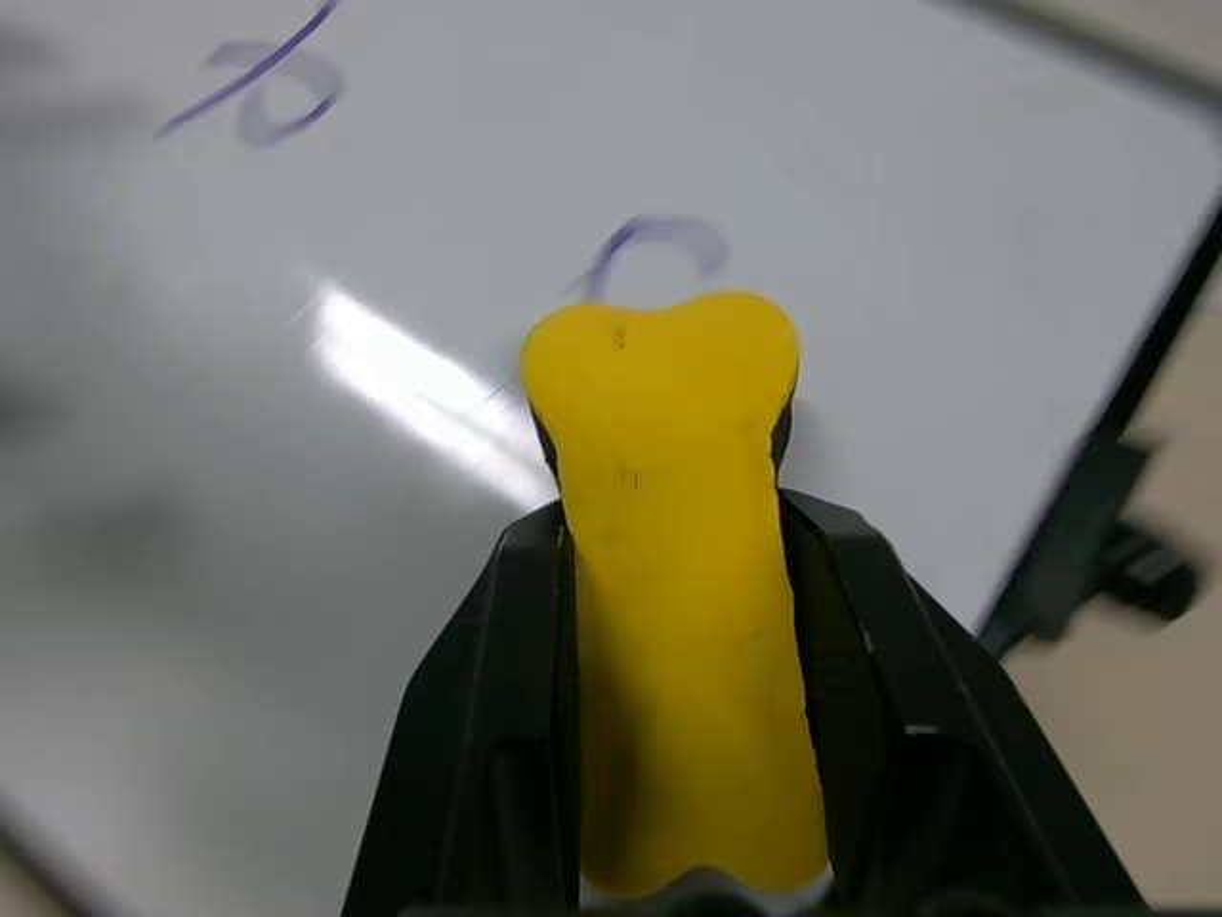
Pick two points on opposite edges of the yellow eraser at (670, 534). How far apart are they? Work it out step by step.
Actual size ≈ 6.7 cm
Opposite edges: (656, 310), (692, 869)
Size in the image = sqrt((692 - 656)^2 + (869 - 310)^2) = 560 px
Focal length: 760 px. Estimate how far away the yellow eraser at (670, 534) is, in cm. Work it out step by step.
Depth = focal length * actual size / size in the image = 760 * 6.7 / 560 = 9.1 cm
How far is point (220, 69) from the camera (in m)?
0.153
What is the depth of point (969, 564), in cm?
11.6
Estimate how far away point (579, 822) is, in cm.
7.6
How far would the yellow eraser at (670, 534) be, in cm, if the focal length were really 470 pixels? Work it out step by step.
Depth = focal length * actual size / size in the image = 470 * 6.7 / 560 = 5.6 cm
